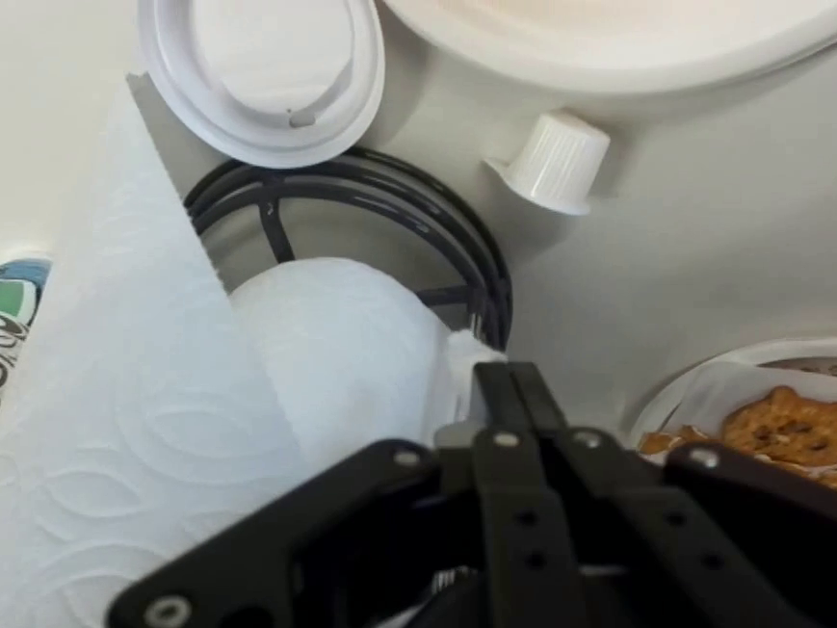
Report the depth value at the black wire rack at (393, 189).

28.6 cm.

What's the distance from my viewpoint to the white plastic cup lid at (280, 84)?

27.6 cm.

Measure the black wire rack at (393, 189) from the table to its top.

2.1 cm.

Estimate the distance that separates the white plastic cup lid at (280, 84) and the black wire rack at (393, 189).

6.0 cm.

